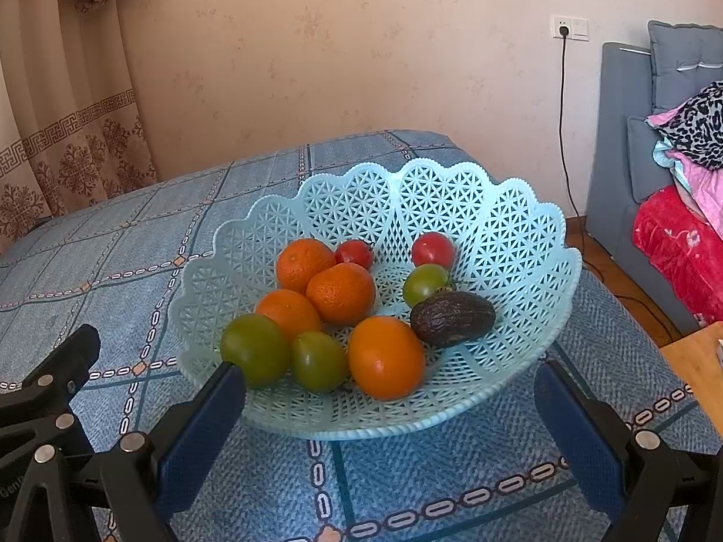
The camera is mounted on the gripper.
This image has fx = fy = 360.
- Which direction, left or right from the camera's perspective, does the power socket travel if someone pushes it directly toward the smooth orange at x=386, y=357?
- left
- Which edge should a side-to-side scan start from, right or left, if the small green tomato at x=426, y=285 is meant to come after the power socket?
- right
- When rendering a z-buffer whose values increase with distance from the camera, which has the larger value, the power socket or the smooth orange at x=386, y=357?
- the power socket
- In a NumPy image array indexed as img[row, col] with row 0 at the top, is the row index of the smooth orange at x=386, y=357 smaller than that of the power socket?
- no
